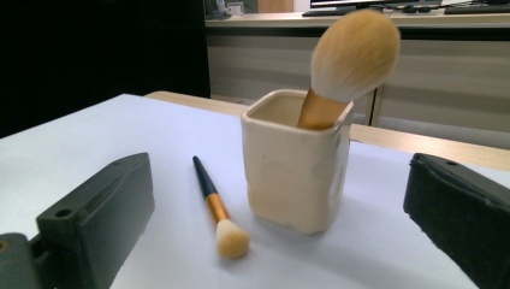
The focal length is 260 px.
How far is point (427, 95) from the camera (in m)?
1.265
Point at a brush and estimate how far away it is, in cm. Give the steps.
Position in the image: (355, 57)
Edge pixels: (302, 108), (390, 19)
Size in pixels = √((390 - 302)² + (108 - 19)²) = 125 px
Actual size ≈ 7.4 cm
Depth = focal length · actual size / size in pixels = 260 · 7.4 / 125 = 15.4 cm
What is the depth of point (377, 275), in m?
0.203
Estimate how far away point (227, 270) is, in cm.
21.5
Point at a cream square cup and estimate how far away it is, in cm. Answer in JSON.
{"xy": [296, 157], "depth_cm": 19.8}
